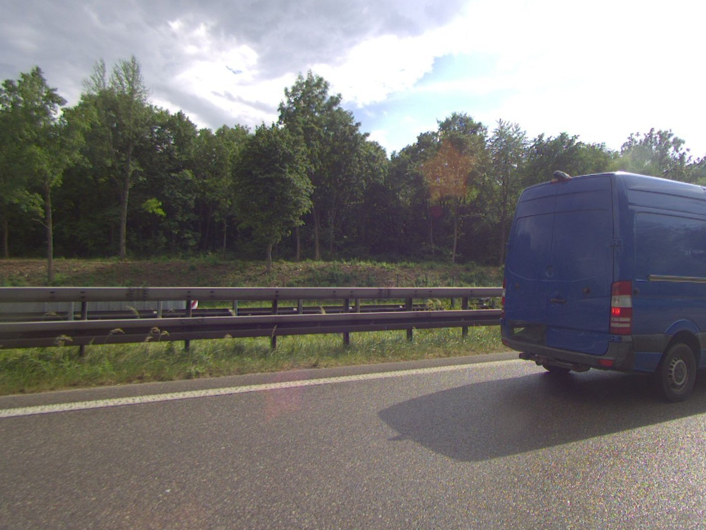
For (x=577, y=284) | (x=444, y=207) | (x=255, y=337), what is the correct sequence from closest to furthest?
(x=577, y=284)
(x=255, y=337)
(x=444, y=207)

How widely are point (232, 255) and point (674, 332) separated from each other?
47.3m

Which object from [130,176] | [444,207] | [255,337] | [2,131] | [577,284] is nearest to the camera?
[577,284]

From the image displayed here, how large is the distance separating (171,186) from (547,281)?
5387 centimetres

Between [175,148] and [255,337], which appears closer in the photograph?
[255,337]

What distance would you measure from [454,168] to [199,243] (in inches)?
1293

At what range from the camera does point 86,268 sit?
40.5 meters

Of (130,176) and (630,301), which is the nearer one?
(630,301)

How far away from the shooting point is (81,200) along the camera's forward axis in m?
53.0

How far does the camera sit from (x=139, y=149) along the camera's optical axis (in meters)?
54.6

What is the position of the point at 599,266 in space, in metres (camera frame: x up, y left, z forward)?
(-0.01, -2.61, 5.05)

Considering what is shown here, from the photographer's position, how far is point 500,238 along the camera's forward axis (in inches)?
233

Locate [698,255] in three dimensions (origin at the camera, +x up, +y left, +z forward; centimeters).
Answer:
(11, -430, 585)

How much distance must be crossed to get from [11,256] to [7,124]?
12.5m

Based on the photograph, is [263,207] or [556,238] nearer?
[556,238]

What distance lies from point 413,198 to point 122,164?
126ft

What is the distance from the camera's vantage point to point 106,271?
40.1 meters

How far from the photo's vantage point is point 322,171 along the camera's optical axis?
52.8m

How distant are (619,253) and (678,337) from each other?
1.40 metres

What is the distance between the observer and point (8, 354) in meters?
6.73

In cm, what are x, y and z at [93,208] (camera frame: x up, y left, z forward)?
(566, 2687, 5360)

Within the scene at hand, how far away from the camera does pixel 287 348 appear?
8.06 m

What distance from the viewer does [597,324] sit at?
5024 mm
